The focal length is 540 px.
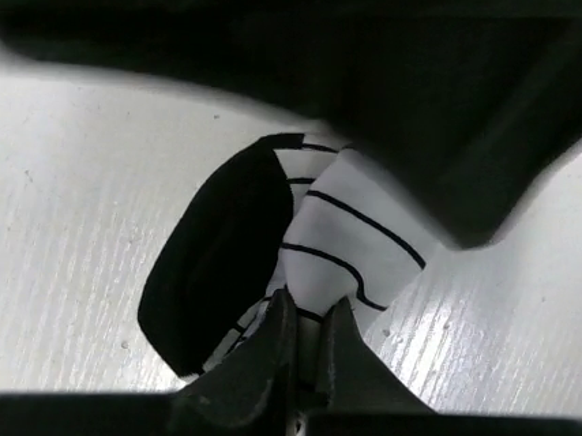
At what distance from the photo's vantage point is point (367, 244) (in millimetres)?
136

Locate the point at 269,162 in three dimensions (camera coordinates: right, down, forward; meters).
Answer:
(-0.006, -0.017, 0.169)

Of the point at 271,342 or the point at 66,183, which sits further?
the point at 66,183

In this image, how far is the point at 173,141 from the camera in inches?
6.88

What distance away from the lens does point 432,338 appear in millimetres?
171

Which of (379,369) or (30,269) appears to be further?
(30,269)

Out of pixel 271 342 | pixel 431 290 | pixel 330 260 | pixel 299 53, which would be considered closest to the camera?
pixel 299 53

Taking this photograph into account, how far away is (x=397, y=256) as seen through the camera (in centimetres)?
13.8

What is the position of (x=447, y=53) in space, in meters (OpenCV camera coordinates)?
(0.026, -0.027, 0.086)

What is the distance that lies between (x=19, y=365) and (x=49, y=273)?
0.104ft

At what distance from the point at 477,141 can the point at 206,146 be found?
9.8cm

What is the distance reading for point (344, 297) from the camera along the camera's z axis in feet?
0.44

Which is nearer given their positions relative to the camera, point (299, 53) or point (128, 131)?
point (299, 53)

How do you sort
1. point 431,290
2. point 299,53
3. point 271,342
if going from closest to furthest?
1. point 299,53
2. point 271,342
3. point 431,290

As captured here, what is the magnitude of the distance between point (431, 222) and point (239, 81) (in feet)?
0.20

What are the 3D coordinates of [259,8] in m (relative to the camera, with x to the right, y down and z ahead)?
(-0.004, -0.029, 0.077)

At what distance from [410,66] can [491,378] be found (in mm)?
123

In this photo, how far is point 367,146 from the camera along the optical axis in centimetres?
10.2

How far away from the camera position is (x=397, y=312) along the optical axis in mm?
172

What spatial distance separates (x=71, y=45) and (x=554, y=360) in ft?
0.55

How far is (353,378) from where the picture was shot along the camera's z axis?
0.280 ft

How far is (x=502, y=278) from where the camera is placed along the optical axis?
170 mm

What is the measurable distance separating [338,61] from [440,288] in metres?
0.11
